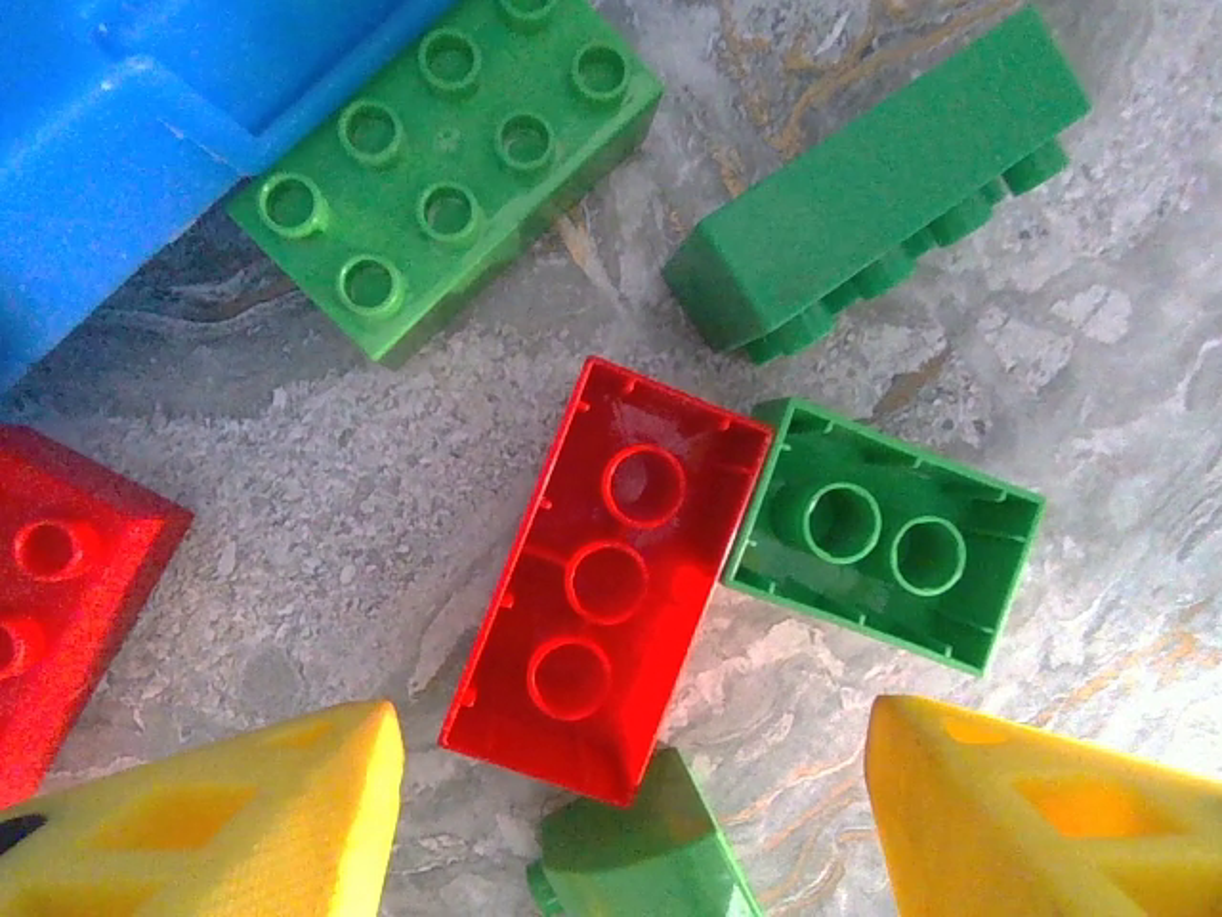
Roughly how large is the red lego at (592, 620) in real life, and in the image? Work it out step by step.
Physical span ≈ 6.3 cm
Edge pixels: (533, 776), (680, 392)
Apparent span = √((680 − 533)² + (776 − 392)²) = 411 px
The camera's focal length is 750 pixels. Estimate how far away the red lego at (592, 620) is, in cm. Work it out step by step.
Depth = focal length × physical span / apparent span = 750 × 6.3 / 411 = 11.5 cm
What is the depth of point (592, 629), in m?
0.12
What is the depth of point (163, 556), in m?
0.12
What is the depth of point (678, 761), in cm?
13.7
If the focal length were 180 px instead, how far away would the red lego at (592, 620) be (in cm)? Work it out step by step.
Depth = focal length × physical span / apparent span = 180 × 6.3 / 411 = 2.8 cm
